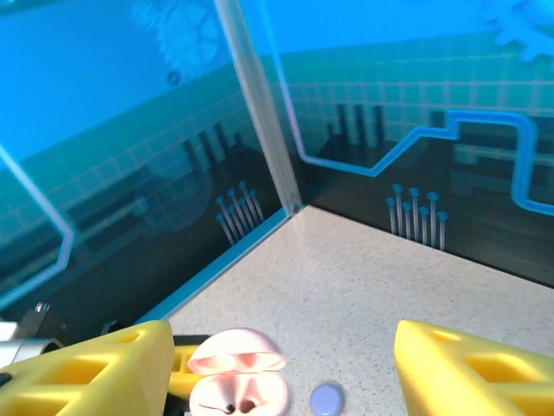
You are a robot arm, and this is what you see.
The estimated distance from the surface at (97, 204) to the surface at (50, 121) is 16.6 cm.
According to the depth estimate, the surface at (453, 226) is 63.6 cm from the camera.
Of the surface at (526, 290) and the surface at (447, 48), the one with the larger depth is the surface at (526, 290).
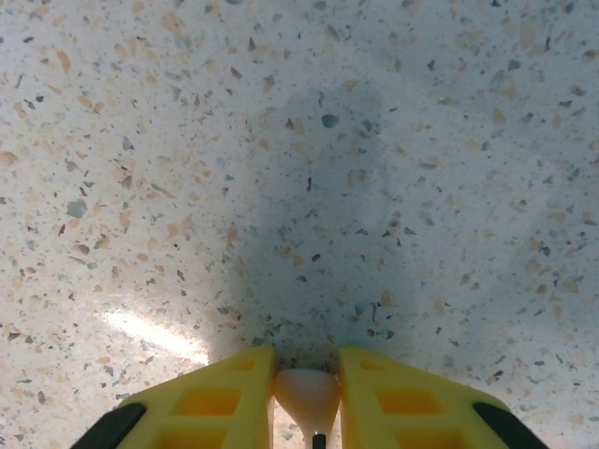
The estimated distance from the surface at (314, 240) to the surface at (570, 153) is 6.1 cm.
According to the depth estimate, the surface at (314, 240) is 8.7 cm from the camera.
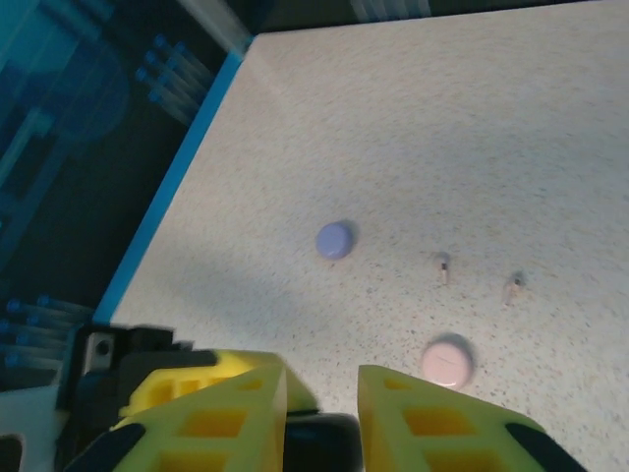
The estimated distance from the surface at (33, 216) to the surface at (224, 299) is 36.1 cm.
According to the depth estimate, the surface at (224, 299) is 58.1 cm from the camera.
